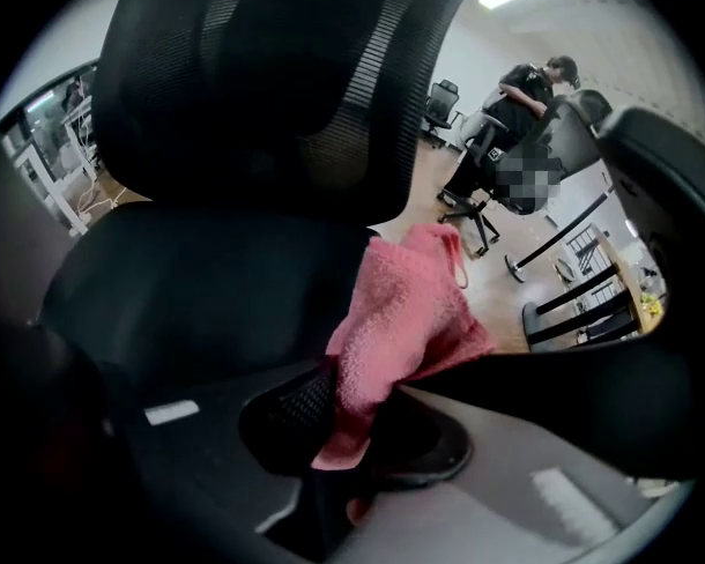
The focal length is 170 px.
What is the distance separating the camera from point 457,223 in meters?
1.155

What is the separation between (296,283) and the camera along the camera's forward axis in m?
0.148

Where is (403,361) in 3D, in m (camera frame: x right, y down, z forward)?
(0.025, 0.039, 0.078)

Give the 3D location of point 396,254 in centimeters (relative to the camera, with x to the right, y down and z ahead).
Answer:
(2.2, -1.3, 8.4)

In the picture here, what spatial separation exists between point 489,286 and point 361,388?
123.1 centimetres

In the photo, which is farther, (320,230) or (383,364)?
(320,230)

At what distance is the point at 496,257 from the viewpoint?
3.584ft

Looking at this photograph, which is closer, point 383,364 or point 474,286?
point 383,364

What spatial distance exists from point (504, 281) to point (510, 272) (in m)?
0.167

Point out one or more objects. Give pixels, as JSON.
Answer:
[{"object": "cloth", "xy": [400, 328]}, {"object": "seat", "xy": [198, 284]}]

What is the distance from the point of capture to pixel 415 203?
1197 millimetres

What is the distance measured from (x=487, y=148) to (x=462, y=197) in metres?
0.515

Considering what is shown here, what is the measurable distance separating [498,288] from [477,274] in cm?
19.8

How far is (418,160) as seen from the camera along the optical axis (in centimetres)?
174.4

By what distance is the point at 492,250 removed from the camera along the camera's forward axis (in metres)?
1.120

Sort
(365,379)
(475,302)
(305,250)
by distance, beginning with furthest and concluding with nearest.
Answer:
(475,302), (305,250), (365,379)

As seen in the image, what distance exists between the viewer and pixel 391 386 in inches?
3.03

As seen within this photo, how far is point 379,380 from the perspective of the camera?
76mm
